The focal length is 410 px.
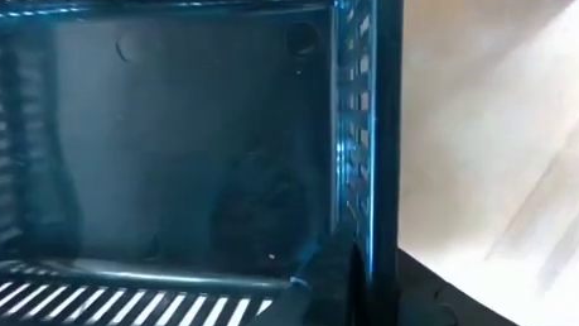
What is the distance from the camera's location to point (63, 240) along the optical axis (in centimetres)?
15.6

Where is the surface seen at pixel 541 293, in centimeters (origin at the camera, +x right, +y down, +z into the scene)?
(7.7, 4.0, 11.7)

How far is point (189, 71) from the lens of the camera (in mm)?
137

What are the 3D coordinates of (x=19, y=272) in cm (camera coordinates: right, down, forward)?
(-10.1, 4.1, 16.1)

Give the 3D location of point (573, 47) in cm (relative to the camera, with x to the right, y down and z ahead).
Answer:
(7.9, -3.2, 10.8)

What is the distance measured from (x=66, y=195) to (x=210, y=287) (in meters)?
0.062

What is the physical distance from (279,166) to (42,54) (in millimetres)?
91

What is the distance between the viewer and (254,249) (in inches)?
5.49

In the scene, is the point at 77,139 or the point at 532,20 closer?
the point at 532,20

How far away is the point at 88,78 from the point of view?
0.145 m

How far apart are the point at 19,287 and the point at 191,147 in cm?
8.7

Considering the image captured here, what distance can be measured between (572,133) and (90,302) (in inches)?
6.54

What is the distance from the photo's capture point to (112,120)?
14.5 cm

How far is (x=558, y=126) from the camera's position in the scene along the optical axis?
0.111 meters

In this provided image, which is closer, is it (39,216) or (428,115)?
(428,115)

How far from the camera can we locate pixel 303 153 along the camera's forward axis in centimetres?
13.2

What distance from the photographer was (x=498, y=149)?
11.5 centimetres

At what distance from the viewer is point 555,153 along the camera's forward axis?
0.367 ft

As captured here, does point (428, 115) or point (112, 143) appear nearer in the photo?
point (428, 115)

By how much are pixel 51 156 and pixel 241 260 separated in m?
0.078
